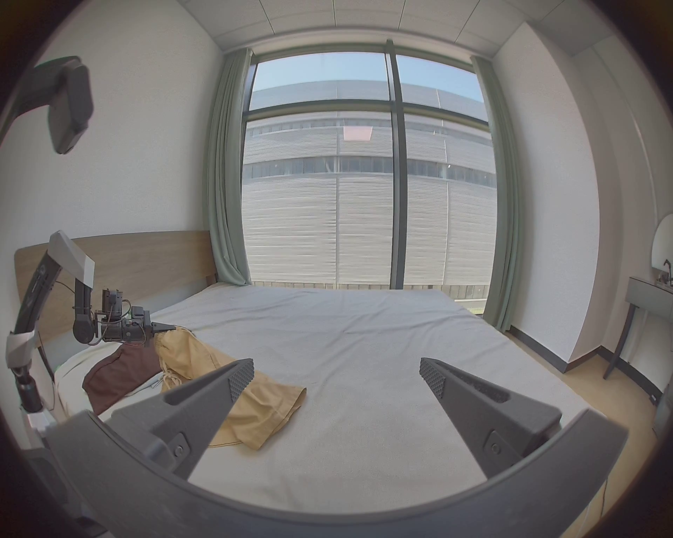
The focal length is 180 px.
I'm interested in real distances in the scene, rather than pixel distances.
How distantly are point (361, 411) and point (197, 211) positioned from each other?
1.768 meters

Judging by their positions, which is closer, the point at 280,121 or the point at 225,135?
the point at 225,135

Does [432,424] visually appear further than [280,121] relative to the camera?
No

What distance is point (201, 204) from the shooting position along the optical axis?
133.2 cm

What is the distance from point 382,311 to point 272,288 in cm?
88.6

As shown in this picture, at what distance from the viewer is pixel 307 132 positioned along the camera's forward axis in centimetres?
139.0

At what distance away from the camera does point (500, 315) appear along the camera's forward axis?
50.04 inches

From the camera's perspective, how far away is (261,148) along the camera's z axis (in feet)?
4.647

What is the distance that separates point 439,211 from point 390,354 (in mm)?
1293

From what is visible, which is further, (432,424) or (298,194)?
(298,194)

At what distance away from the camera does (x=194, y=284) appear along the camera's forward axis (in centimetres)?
121.4

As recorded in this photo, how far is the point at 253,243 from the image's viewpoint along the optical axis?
154.0 cm

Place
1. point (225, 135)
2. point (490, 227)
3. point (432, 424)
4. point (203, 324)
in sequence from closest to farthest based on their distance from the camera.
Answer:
point (432, 424) → point (203, 324) → point (225, 135) → point (490, 227)

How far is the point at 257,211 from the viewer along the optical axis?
4.920ft

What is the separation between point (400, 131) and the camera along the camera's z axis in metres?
1.222

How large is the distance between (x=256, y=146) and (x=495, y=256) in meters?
2.364

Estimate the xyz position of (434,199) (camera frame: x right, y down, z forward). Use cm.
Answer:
(83.3, -58.8, 135.5)

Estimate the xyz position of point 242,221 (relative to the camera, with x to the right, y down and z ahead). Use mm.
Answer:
(-846, -432, 1512)

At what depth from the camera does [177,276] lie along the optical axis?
104.8 centimetres

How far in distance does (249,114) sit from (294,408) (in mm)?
2174

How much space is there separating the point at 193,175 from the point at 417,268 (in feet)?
6.762

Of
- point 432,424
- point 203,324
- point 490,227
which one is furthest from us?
point 490,227

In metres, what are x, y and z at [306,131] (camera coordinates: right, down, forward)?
(-0.263, -1.245, 1.389)
